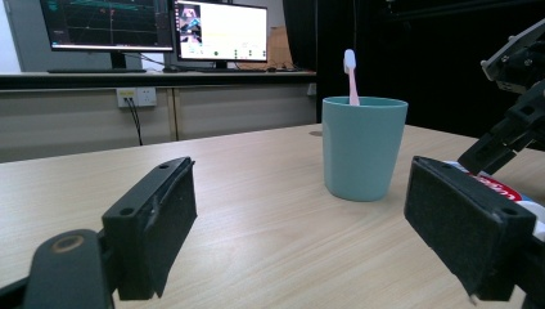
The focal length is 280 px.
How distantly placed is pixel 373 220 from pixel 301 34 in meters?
2.03

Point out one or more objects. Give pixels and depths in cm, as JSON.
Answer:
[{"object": "pink toothbrush", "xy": [351, 77], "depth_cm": 34.4}, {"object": "teal cup", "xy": [364, 148], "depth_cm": 27.0}]

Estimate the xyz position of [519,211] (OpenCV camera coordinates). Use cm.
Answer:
(5.3, 1.2, 6.0)

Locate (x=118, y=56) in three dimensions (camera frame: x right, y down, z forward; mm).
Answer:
(-899, -577, 1619)

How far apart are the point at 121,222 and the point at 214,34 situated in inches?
73.14

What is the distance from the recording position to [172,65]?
1772 millimetres

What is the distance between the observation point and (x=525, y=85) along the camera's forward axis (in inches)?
11.49

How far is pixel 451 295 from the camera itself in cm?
17.4

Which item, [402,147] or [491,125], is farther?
[491,125]

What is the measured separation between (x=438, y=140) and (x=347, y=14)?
1.12 meters

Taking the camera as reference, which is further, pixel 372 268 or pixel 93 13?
pixel 93 13

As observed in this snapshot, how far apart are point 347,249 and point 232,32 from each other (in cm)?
179.2

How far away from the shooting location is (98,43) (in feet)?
4.88

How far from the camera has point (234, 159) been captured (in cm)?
42.3

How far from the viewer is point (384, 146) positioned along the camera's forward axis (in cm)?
27.0

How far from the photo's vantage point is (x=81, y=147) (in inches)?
49.53

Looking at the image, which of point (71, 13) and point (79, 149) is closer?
point (79, 149)

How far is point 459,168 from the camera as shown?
1.098 feet
